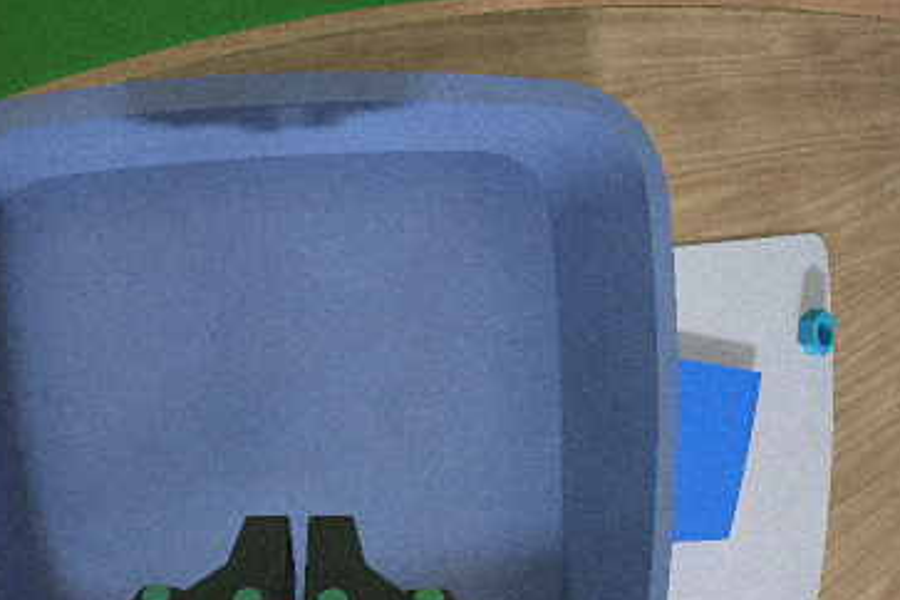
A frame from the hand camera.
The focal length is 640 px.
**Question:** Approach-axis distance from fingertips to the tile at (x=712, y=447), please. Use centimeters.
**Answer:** 9.7 cm

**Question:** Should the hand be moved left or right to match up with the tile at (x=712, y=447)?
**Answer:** right

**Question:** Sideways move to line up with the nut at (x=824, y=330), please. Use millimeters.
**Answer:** 234 mm to the right

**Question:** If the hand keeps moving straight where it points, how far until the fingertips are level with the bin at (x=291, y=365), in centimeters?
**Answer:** 8.5 cm

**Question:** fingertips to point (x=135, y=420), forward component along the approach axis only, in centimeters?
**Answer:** 6.9 cm

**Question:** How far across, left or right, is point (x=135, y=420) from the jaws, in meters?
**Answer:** 0.057 m to the left

